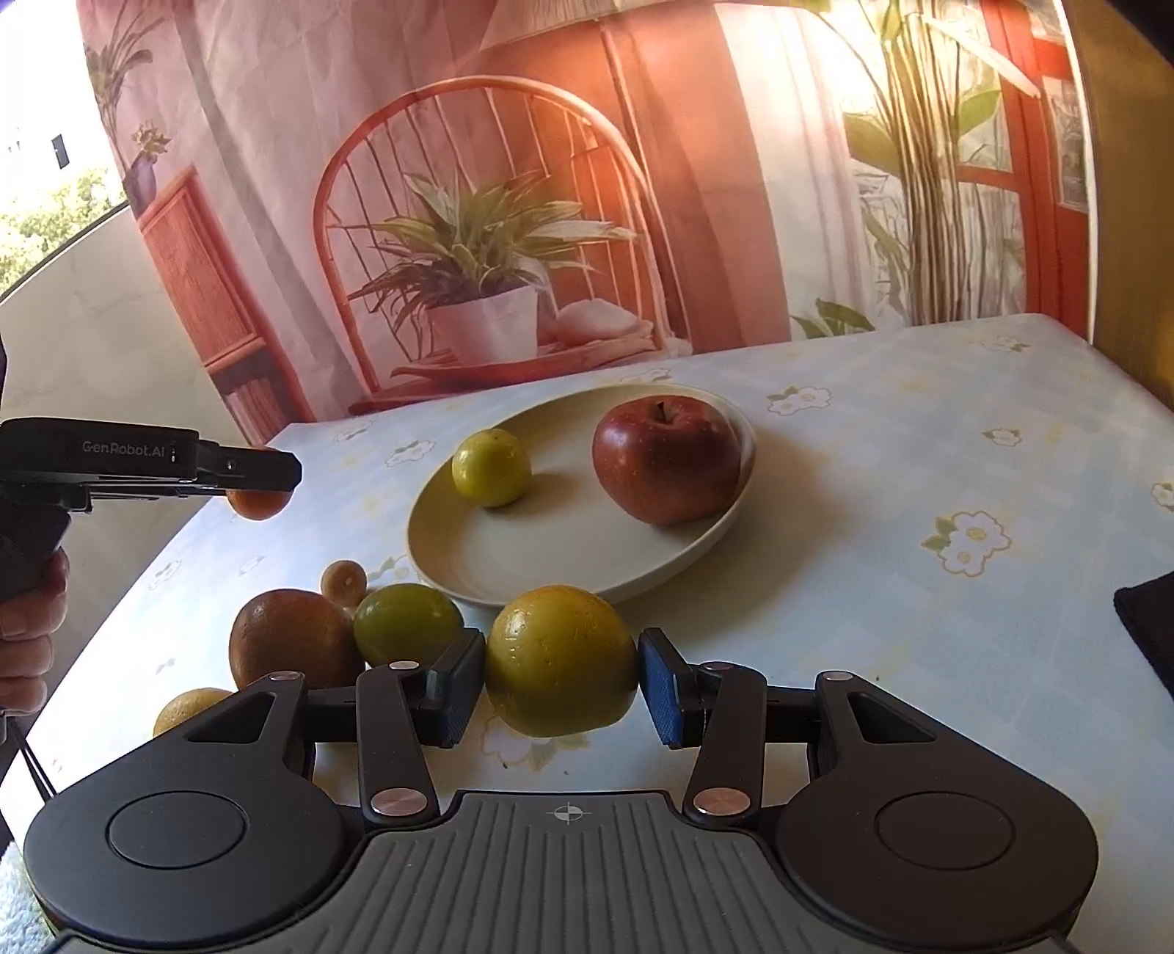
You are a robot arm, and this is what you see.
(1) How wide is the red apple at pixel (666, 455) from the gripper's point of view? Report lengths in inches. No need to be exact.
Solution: Best guess: 3 in.
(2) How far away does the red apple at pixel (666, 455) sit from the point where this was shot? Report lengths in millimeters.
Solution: Looks like 232 mm.
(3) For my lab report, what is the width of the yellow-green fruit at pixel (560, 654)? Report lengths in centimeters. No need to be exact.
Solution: 4 cm
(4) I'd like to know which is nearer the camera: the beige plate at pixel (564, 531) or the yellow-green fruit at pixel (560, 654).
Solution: I'd say the yellow-green fruit.
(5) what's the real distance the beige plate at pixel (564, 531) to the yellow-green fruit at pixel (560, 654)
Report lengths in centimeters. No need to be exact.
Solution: Somewhere around 17 cm.
